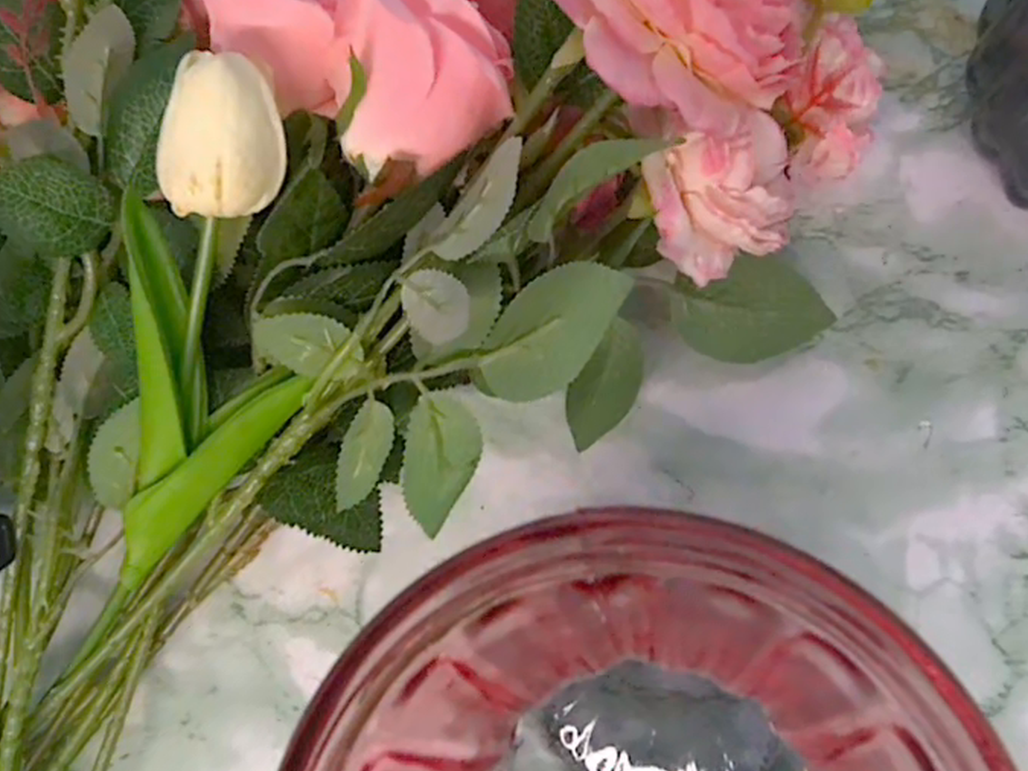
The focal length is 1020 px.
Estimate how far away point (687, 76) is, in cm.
27.3
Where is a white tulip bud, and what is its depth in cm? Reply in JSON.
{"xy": [221, 151], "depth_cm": 28.1}
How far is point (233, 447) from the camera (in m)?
0.316
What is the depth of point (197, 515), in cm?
33.0
